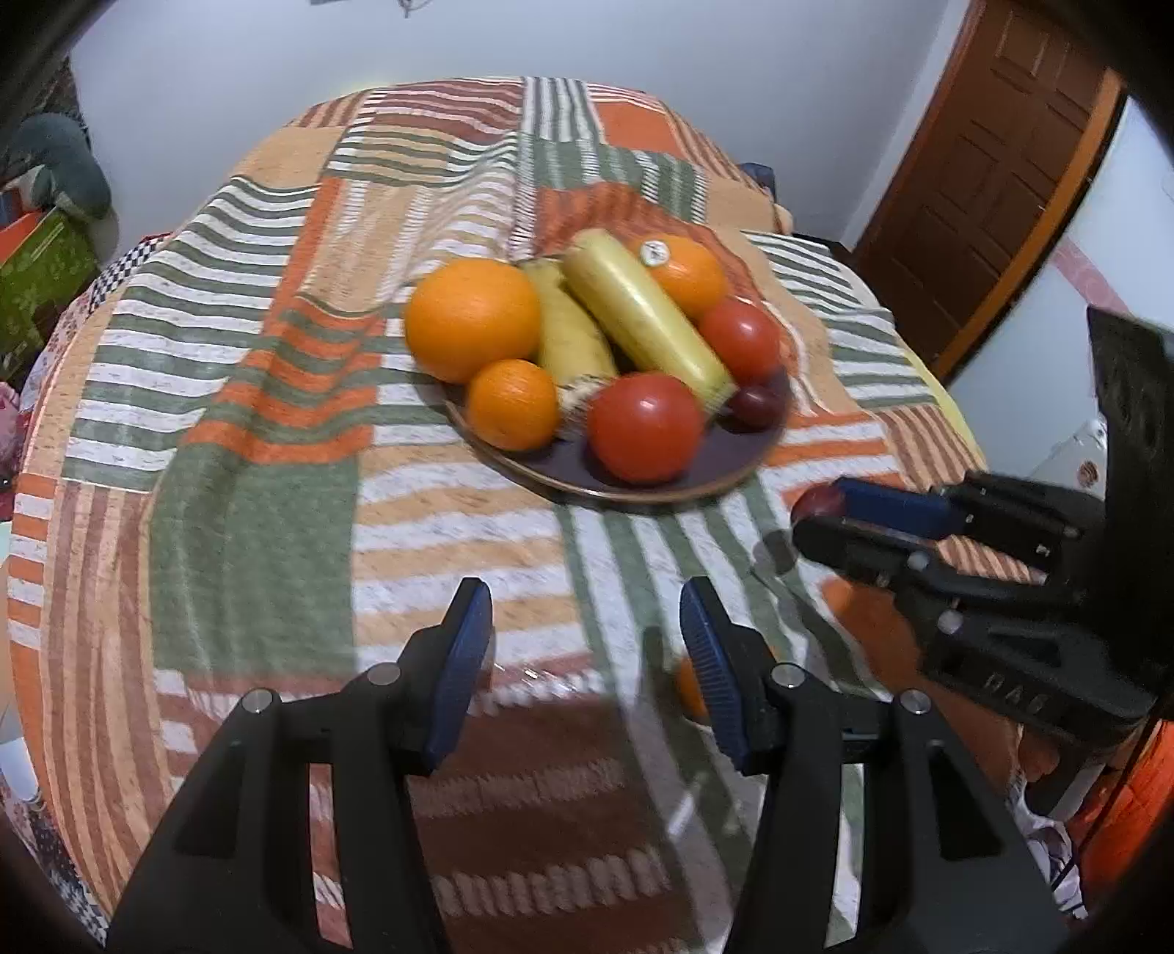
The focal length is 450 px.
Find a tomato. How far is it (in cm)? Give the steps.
Position in the image: (646, 422)
Edges: (602, 462), (691, 391)
Apparent size = sqrt((691 - 602)^2 + (462 - 391)^2) = 114 px
Actual size: about 4.5 cm
Distance from the camera = focal length * actual size / apparent size = 450 * 4.5 / 114 = 17.8 cm
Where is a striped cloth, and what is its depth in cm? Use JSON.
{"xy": [250, 494], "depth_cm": 15.7}
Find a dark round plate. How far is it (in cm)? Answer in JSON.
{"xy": [727, 459], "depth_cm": 20.0}
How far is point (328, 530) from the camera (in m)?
0.160
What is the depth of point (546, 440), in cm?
17.8
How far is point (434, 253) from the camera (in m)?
0.248
